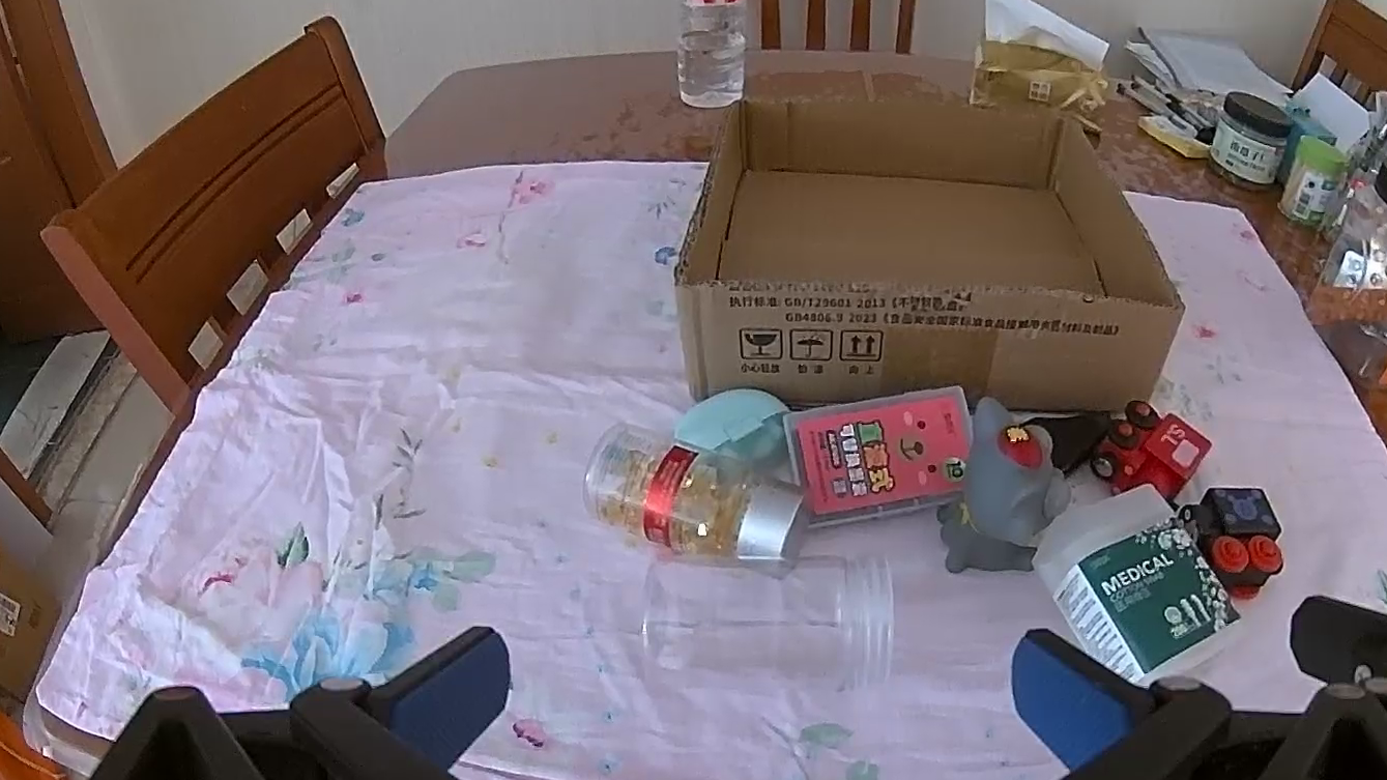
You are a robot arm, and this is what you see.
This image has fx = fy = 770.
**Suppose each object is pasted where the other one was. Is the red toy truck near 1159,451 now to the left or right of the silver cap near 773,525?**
Left.

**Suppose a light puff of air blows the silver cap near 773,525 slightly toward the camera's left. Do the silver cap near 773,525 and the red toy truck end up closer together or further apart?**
Further apart.

